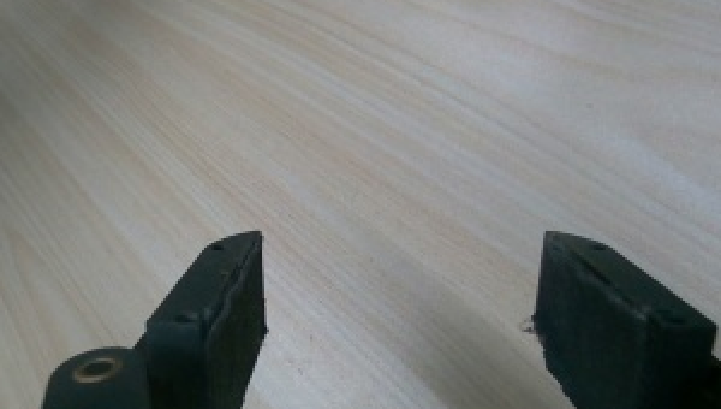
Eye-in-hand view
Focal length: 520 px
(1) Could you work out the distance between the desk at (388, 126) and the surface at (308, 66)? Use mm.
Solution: I get 48 mm.
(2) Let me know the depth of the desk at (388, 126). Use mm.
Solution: It's about 187 mm away.
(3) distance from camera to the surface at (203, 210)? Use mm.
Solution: The surface at (203, 210) sits about 203 mm away.
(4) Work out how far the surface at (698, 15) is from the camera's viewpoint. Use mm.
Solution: About 163 mm from the camera.
